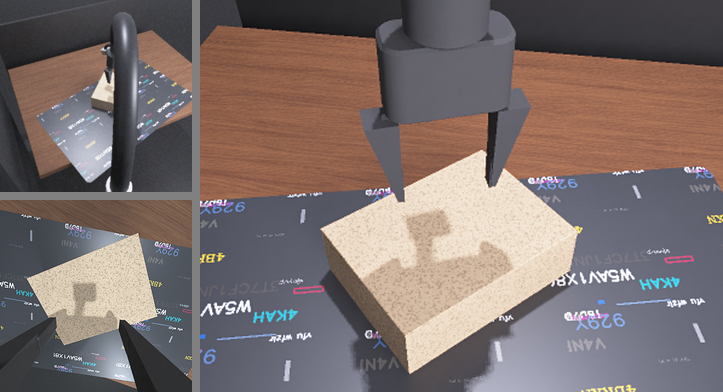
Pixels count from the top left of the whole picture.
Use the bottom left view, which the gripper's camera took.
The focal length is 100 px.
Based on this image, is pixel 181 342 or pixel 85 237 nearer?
pixel 85 237

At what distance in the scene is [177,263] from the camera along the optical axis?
8.08 inches

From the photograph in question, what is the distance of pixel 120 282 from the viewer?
16.0cm

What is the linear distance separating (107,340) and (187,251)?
0.906ft

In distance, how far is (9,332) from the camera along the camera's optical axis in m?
0.266

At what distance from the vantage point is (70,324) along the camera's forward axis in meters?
0.185

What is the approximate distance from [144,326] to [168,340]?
3.24 inches

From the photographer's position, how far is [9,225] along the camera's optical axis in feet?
0.648

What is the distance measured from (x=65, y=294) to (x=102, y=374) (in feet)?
0.932

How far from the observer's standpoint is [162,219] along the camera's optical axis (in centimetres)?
18.5

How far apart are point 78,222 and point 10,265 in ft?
0.575

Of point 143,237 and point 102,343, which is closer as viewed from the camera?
point 143,237

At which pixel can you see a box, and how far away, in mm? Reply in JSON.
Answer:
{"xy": [96, 291], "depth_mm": 165}

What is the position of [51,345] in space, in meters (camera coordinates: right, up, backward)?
(-0.124, -0.139, -0.274)

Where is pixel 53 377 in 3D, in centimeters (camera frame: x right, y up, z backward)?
(-62.4, -120.9, -144.6)

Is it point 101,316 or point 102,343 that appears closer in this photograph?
point 101,316

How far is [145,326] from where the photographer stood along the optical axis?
0.814ft

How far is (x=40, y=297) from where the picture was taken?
172 mm
